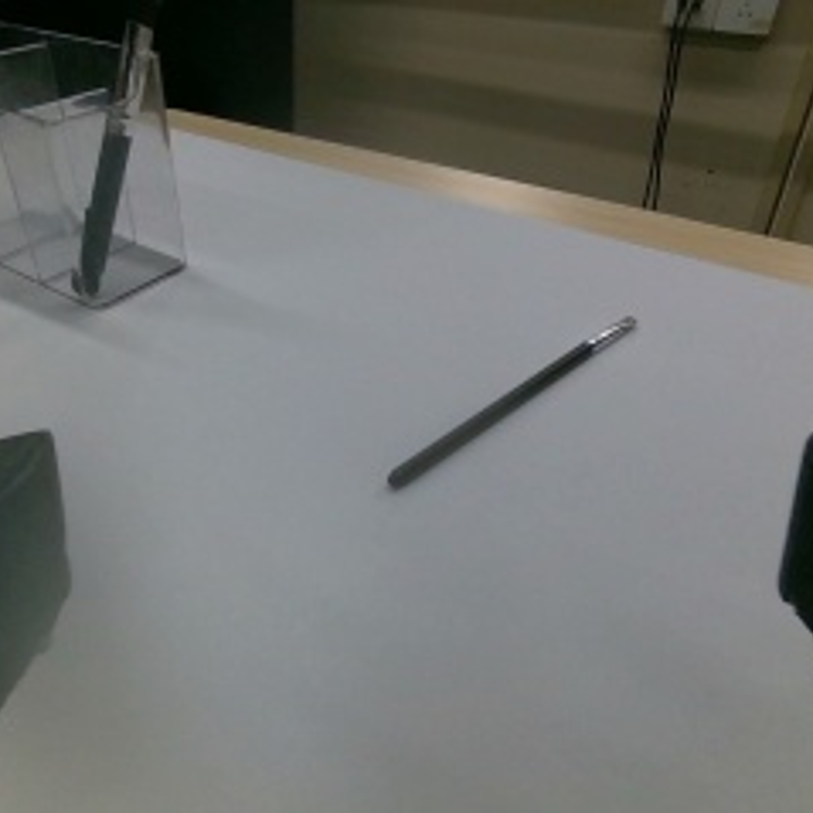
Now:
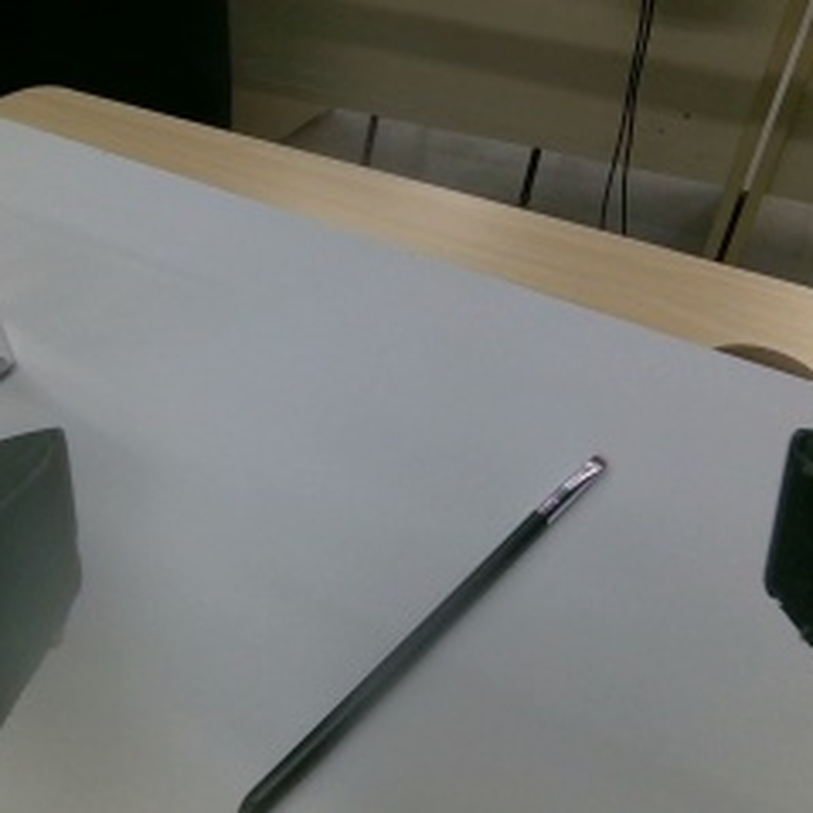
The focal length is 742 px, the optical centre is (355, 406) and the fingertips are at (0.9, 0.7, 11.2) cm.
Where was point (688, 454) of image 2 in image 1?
[715, 323]
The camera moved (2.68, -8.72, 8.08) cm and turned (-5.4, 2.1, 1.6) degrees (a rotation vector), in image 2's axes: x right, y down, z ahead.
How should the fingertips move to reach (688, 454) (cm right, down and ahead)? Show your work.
Match in image 1: (715, 323)
Lens distortion: small
With the camera's turn undone = (715, 323) rotated by (5.4, -2.1, -1.6) degrees = (684, 244)
Parallax in y = 244 - 454 = -210 px
Pixels from centre = 244 - 406 = -162 px
Depth = (focal length * move down - pixels from centre * move ahead) / parallax = (742 * (-8.72) - (-162) * 8.08) / (-210) = (-6470.24 - (-1308.96)) / (-210) = -5161.28 / (-210) = 24.6 cm
Right of the camera = (x - centre x) * depth / focal length = (688 - 355) * 24.6 / 742 = 11.0 cm
Down from the camera = (y - centre y) * depth / focal length = (454 - 406) * 24.6 / 742 = 1.6 cm
Offset = (right, down, depth) - fingertips = (11.0, 1.6, 24.6) - (0.9, 0.7, 11.2) = (10.1, 0.9, 13.4) cm
Between the fingers? no
